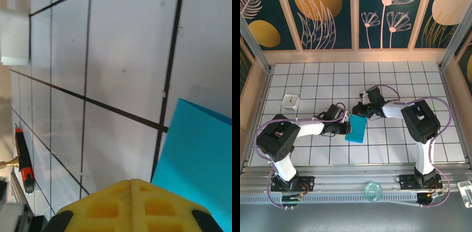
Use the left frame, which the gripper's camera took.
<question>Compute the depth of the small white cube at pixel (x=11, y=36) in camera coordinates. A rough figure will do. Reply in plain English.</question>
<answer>Looks like 30 centimetres.</answer>
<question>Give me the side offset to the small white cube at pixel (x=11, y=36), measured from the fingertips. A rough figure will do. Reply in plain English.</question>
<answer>I'd say 19 centimetres left.</answer>
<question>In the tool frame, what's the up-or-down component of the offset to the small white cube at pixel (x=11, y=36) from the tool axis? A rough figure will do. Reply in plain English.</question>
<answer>That's 5 centimetres up, gripper frame.</answer>
